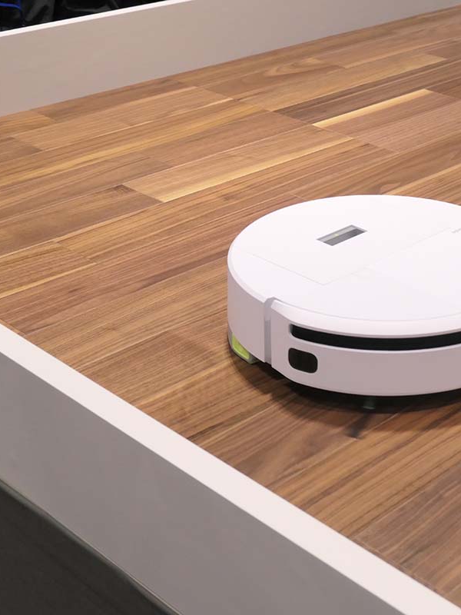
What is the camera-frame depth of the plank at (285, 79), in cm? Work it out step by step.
Edge pixels: (202, 85), (351, 87)
Physical size across the line of sight ≈ 29.8 cm
Apparent size = √((351 − 202)² + (87 − 85)²) = 149 px
Focal length ≈ 1080 px
Depth = focal length × physical size / apparent size = 1080 × 29.8 / 149 = 216.0 cm
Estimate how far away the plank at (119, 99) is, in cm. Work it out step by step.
Edge pixels: (45, 115), (181, 81)
Physical size across the line of sight ≈ 26.3 cm
Apparent size = √((181 − 45)² + (115 − 81)²) = 140 px
Depth = focal length × physical size / apparent size = 1080 × 26.3 / 140 = 202.9 cm
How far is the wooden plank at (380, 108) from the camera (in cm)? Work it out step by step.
Edge pixels: (315, 126), (431, 91)
Physical size across the line of sight ≈ 22.1 cm
Apparent size = √((431 − 315)² + (126 − 91)²) = 121 px
Depth = focal length × physical size / apparent size = 1080 × 22.1 / 121 = 197.3 cm
